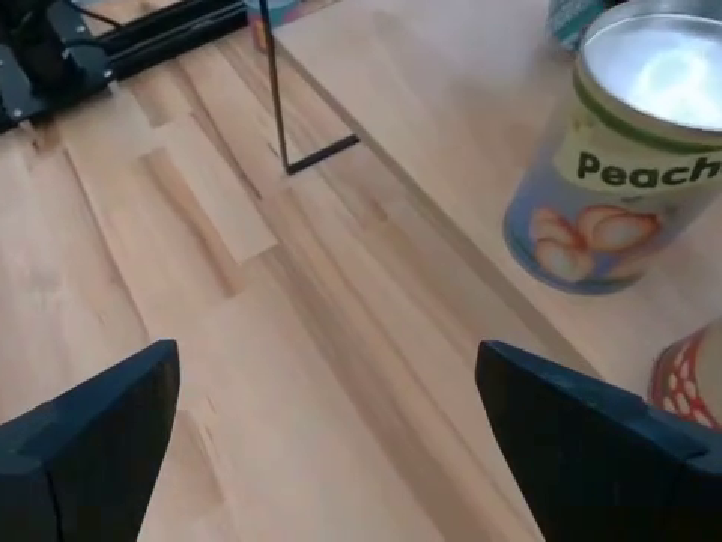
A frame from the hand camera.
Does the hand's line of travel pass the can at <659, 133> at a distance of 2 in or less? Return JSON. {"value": false}
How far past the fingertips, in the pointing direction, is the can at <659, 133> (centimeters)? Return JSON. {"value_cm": 5.8}
